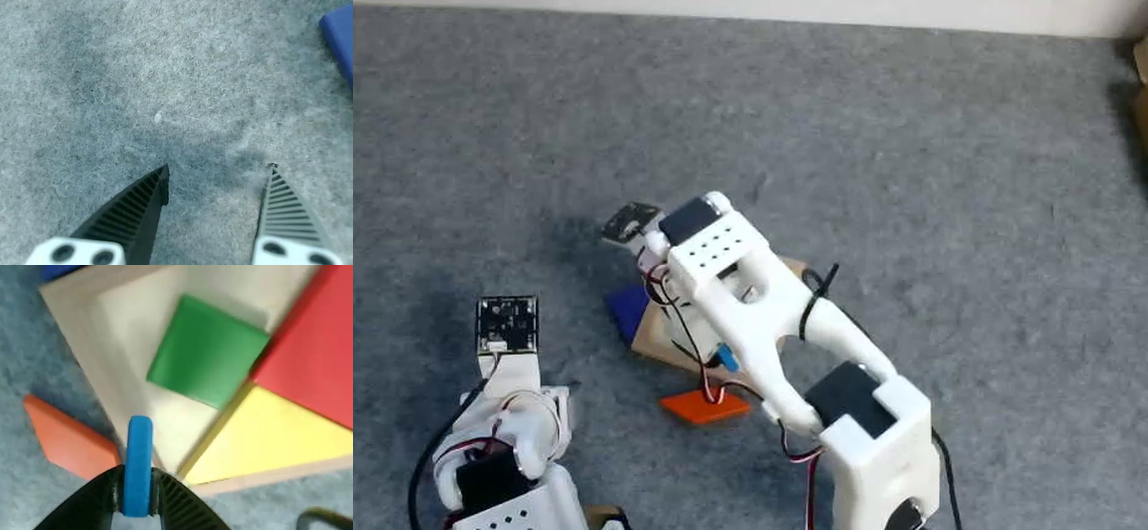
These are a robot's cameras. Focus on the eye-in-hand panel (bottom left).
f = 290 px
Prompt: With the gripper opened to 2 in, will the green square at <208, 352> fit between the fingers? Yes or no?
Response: Yes

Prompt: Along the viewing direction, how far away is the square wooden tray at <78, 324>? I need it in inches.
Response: About 4.6 in

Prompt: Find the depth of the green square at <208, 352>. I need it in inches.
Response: About 4.5 in

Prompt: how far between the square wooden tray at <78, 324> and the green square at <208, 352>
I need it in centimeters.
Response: About 5.3 cm

